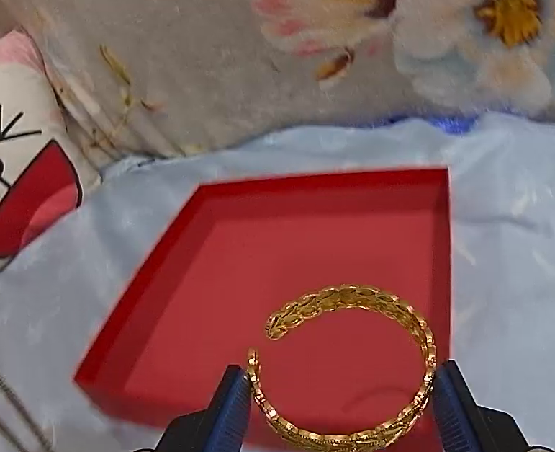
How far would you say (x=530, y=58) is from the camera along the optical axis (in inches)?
14.92

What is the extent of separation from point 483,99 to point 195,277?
35.1 centimetres

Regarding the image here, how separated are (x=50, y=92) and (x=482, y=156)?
61.8 cm

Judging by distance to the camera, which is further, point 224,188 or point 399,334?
point 224,188

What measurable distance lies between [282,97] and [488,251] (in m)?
0.310

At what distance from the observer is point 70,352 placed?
366 mm

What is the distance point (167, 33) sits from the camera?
49.2 cm

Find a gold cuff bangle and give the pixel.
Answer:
(348, 373)

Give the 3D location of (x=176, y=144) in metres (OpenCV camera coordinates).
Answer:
(-0.146, -0.117, 0.621)

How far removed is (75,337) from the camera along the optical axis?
1.255ft

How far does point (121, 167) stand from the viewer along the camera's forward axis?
0.650 meters

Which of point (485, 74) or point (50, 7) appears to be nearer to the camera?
point (485, 74)

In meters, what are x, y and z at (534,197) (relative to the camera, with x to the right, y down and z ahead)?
(0.216, -0.028, 0.334)

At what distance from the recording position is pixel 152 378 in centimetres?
31.9

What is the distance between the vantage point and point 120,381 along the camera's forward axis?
31.4 centimetres

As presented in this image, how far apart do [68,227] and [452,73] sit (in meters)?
0.496

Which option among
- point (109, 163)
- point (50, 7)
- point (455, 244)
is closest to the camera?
point (455, 244)

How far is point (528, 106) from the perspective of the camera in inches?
16.49
